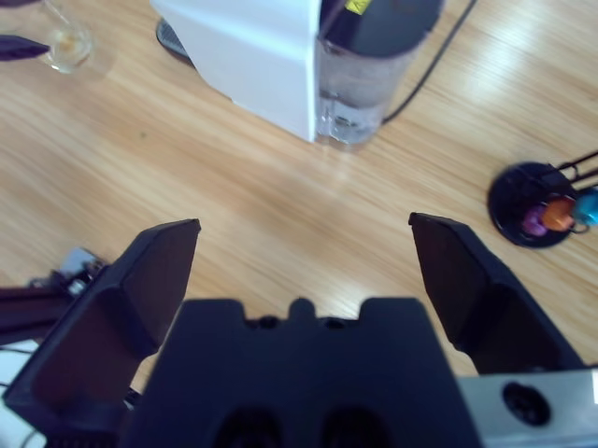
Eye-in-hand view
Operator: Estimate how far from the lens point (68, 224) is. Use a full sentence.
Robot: Along the camera's viewing axis, point (68, 224) is 36.4 cm out.
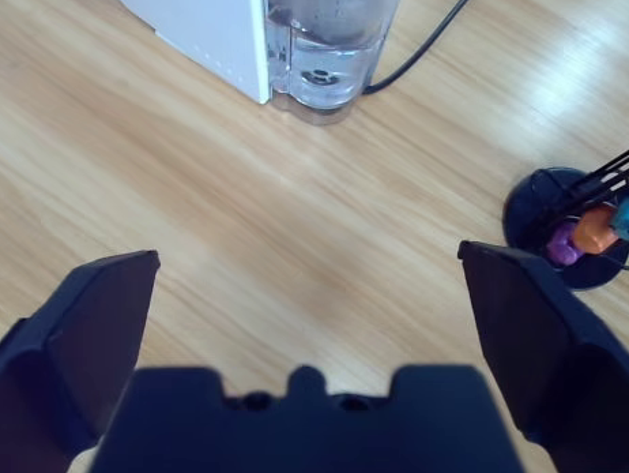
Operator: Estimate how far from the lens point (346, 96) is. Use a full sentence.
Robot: Along the camera's viewing axis, point (346, 96) is 34.5 cm out.
